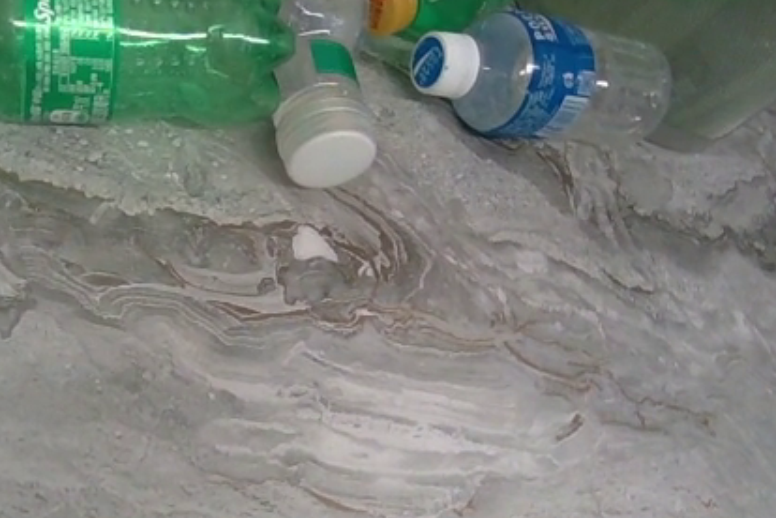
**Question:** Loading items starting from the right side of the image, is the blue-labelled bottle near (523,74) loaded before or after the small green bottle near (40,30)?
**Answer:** Before.

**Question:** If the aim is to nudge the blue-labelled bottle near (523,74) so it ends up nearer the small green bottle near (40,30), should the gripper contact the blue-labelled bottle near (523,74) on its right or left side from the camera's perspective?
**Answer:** Right.

